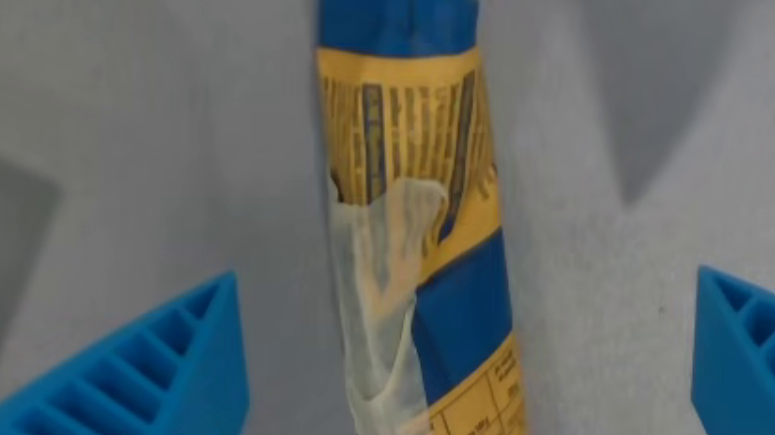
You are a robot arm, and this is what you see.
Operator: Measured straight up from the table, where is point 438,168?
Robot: 2.9 cm
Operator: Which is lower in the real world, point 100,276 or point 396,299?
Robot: point 100,276
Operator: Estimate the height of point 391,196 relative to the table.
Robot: 3.3 cm
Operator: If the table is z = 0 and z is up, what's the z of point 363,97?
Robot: 3.2 cm
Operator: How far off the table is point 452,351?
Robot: 2.6 cm
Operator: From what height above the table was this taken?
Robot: 21.5 cm
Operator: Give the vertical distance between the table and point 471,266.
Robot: 1.7 cm
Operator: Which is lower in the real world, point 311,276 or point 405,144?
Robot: point 311,276
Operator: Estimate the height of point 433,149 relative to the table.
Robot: 3.1 cm
